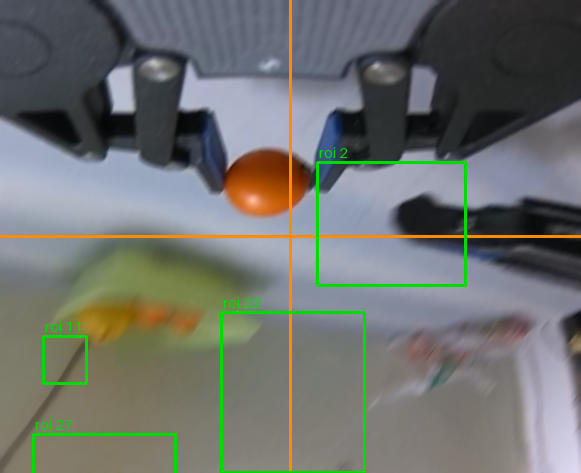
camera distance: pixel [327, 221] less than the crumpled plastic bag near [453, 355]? yep
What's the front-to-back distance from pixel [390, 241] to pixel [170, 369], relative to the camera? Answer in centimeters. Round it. 12
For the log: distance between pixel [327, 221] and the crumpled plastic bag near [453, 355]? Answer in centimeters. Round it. 45
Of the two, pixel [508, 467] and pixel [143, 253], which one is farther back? pixel [508, 467]
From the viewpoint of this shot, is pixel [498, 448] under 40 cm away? nope
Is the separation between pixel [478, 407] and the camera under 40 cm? nope
